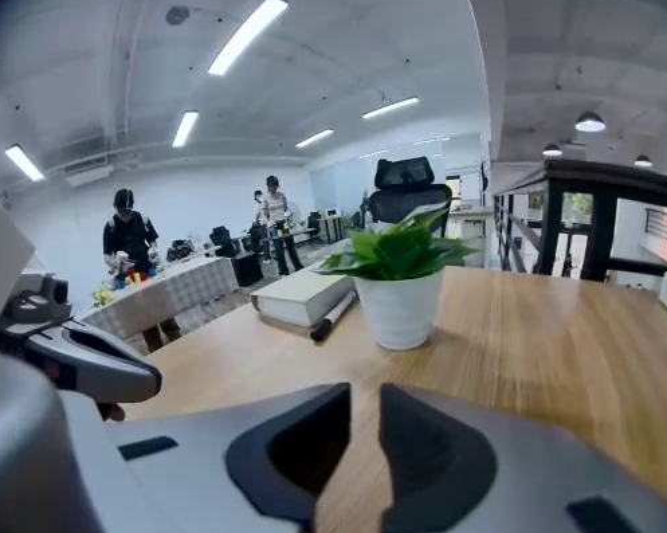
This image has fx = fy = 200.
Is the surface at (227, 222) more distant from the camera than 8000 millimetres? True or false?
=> False.
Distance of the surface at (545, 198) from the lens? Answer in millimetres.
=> Around 330 millimetres.
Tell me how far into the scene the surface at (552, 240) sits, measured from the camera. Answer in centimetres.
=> Close to 33.4 centimetres.
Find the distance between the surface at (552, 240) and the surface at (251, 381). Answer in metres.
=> About 0.690 metres, straight-line.
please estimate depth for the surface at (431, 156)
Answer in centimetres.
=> That's 413.0 centimetres.
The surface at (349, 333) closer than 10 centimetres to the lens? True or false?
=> False.
